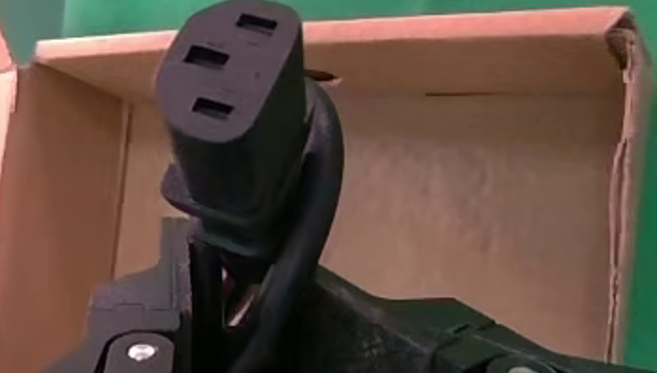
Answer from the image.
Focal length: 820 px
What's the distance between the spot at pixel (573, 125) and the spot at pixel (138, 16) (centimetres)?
15.6 centimetres
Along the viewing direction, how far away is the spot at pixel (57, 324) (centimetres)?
27.6 centimetres
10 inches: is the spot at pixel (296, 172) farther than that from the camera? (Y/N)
N
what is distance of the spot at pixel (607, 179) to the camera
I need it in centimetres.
23.2 centimetres
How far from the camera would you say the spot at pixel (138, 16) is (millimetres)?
300 millimetres
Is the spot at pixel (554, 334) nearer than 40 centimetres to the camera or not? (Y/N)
Y
